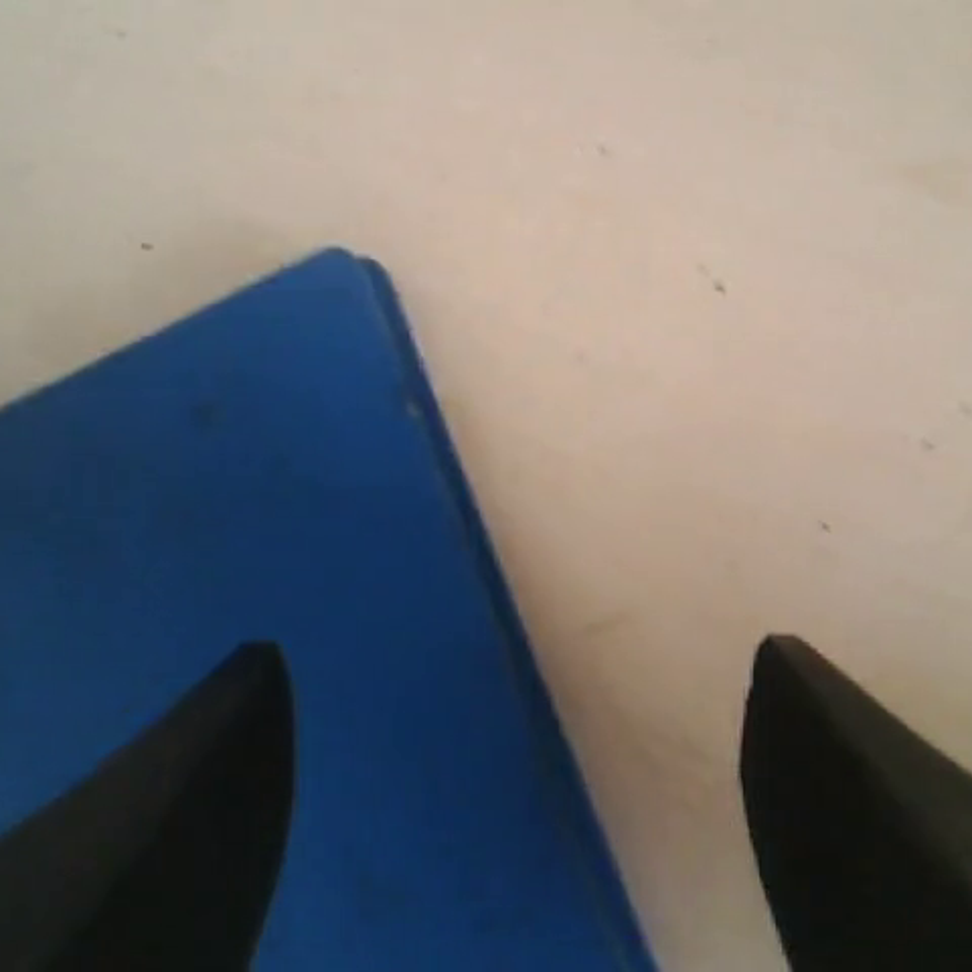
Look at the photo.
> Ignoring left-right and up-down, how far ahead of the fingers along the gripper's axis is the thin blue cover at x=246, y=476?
1.8in
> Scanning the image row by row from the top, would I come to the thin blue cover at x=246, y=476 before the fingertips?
yes
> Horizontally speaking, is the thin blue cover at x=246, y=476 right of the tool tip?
no
